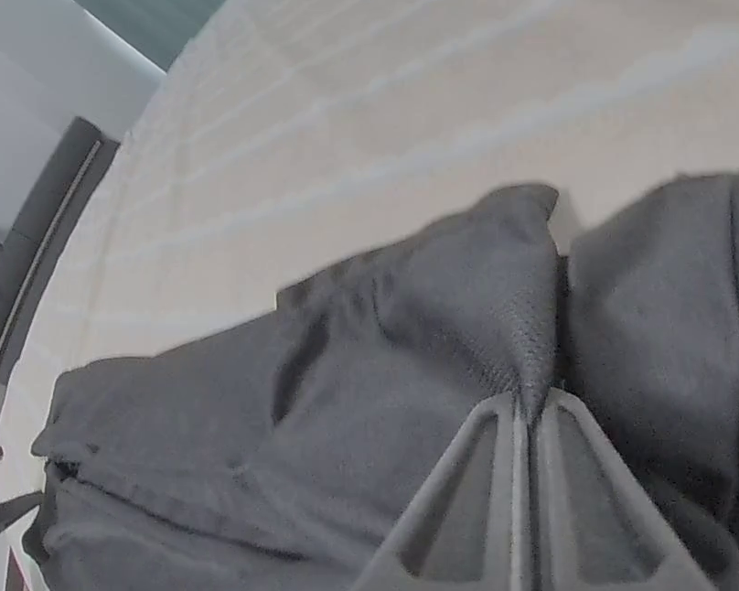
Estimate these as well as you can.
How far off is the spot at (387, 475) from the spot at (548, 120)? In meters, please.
0.14 meters
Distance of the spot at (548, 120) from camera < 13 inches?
Yes
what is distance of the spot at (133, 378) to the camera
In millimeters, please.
338 millimeters
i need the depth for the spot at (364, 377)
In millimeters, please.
172 millimeters
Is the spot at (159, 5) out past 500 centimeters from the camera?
No
